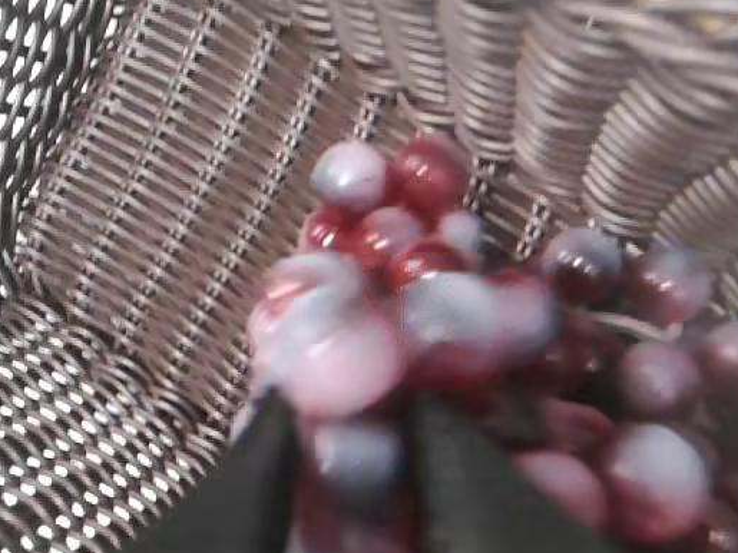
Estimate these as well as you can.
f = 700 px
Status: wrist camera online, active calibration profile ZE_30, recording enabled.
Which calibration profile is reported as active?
ZE_30
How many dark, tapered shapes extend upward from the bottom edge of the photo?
Two
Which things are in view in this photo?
A woven basket, what appear to be grapes, and gripper fingers
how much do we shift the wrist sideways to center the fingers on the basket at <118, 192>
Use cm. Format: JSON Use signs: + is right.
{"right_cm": -9.2}
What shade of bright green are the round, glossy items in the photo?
They are not green; they are reddish and pink.
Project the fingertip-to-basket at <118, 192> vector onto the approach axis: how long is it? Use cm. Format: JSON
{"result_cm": 17.5}
